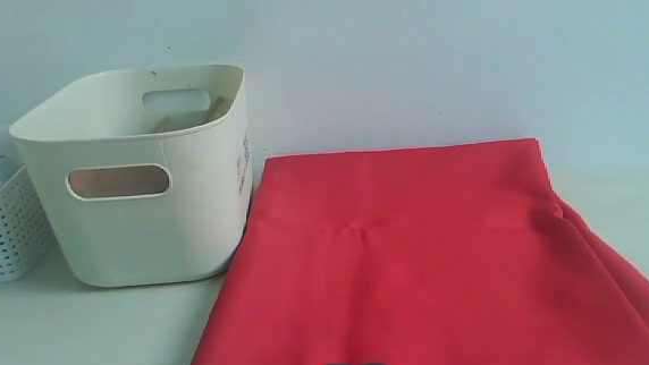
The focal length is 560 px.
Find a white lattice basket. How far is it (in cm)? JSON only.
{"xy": [19, 226], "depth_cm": 51.9}
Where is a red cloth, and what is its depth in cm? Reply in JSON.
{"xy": [436, 263], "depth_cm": 49.7}
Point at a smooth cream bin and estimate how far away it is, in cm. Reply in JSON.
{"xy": [143, 187], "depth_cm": 45.9}
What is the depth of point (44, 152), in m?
0.43
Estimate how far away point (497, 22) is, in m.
0.60
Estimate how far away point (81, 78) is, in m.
0.64
